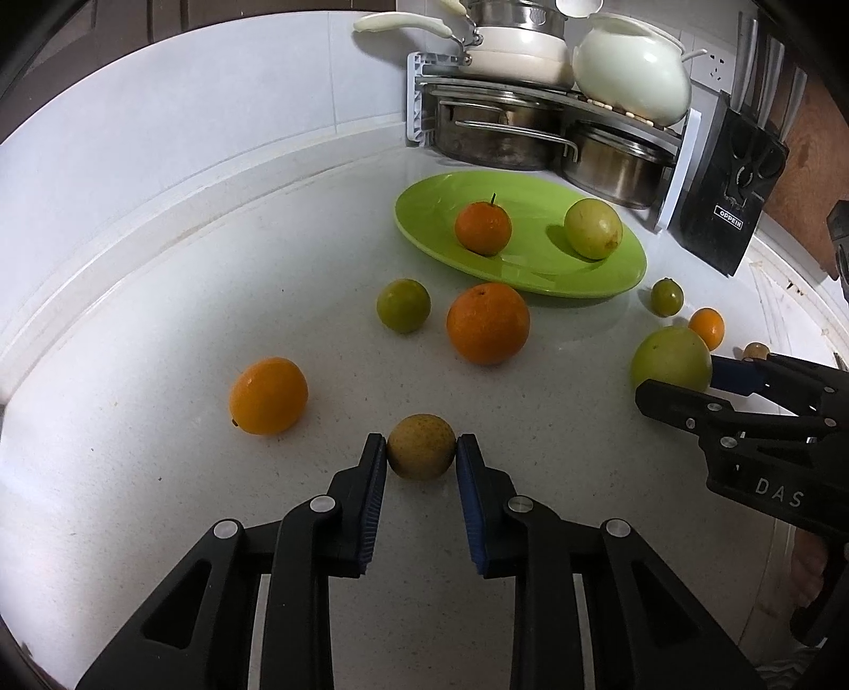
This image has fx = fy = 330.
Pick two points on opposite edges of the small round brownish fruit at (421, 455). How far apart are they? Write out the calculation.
Real size ≈ 2.5 cm
Edges: (421, 413), (421, 481)
Size in pixels = 481 − 413 = 68 px
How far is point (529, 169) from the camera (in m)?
0.39
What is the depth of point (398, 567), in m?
0.10
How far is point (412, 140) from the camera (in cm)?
43.3
